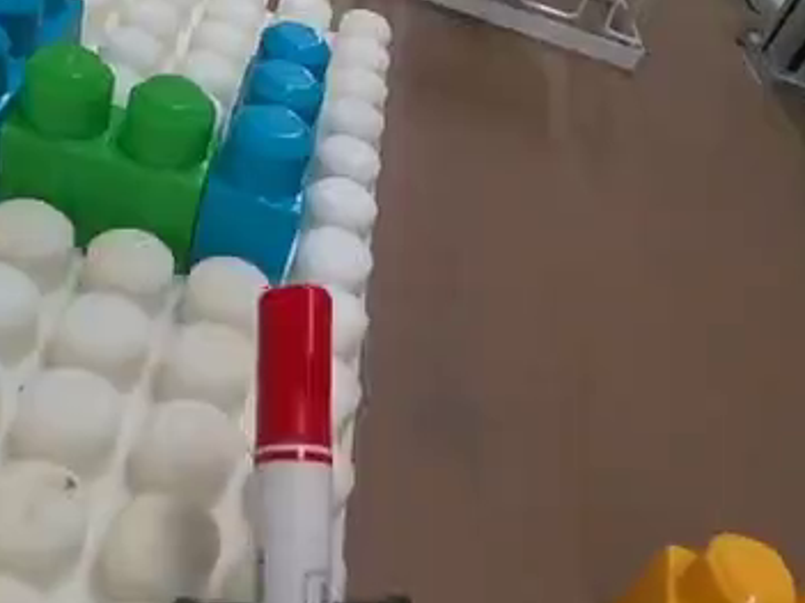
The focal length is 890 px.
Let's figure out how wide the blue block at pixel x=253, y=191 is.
About 30 millimeters across.
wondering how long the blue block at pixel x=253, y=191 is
I'd say 48 millimeters.
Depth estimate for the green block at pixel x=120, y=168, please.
It's roughly 268 millimeters from the lens.
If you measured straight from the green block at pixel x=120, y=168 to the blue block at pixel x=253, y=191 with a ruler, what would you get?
Looks like 41 millimeters.
